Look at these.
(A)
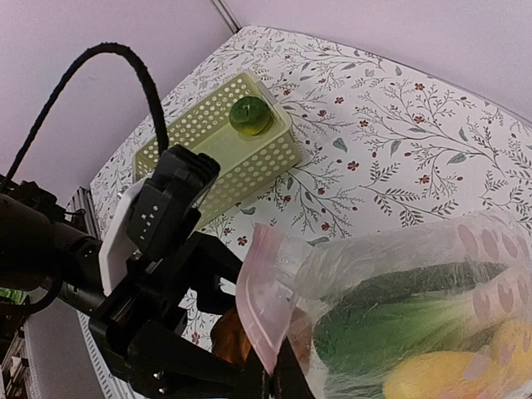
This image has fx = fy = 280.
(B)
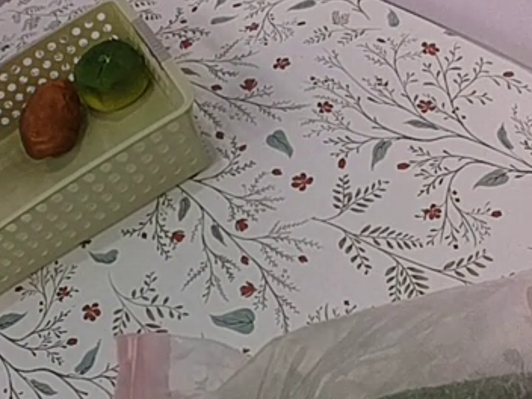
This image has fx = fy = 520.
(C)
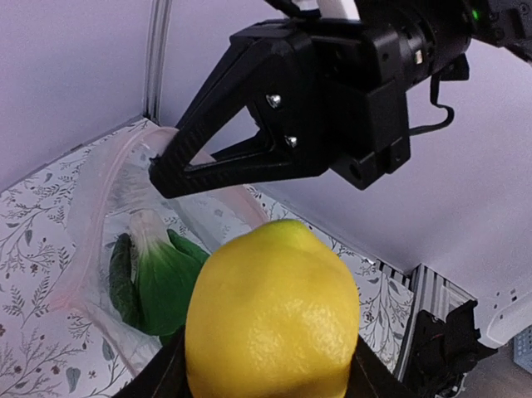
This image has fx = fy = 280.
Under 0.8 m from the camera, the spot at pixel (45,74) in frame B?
yes
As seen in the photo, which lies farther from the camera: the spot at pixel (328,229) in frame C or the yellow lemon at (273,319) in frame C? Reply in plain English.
Of the spot at pixel (328,229) in frame C and the yellow lemon at (273,319) in frame C, the more remote from the camera is the spot at pixel (328,229) in frame C.
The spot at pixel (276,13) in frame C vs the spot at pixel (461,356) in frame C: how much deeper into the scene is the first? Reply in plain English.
The difference in camera distance, the spot at pixel (276,13) in frame C minus the spot at pixel (461,356) in frame C, is 0.151 m.
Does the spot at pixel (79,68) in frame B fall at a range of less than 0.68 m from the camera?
yes
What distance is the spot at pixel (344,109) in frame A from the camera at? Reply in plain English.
The distance between the lens and the spot at pixel (344,109) in frame A is 0.456 m.
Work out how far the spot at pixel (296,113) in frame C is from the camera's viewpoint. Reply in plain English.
The depth of the spot at pixel (296,113) in frame C is 0.110 m.
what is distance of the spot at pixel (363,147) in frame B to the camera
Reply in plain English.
The distance between the lens and the spot at pixel (363,147) in frame B is 0.426 m.
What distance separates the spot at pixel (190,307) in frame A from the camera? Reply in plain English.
Looking through the camera, the spot at pixel (190,307) in frame A is about 0.415 m away.
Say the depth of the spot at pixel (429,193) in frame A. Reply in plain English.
The spot at pixel (429,193) in frame A lies at roughly 0.333 m from the camera.
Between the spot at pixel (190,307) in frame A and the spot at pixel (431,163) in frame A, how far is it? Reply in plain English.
The segment joining the spot at pixel (431,163) in frame A and the spot at pixel (190,307) in frame A has a length of 0.421 m.
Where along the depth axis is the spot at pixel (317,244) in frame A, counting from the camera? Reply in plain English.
The estimated depth of the spot at pixel (317,244) in frame A from the camera is 0.372 m.
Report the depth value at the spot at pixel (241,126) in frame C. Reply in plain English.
The distance from the camera to the spot at pixel (241,126) in frame C is 0.560 m.
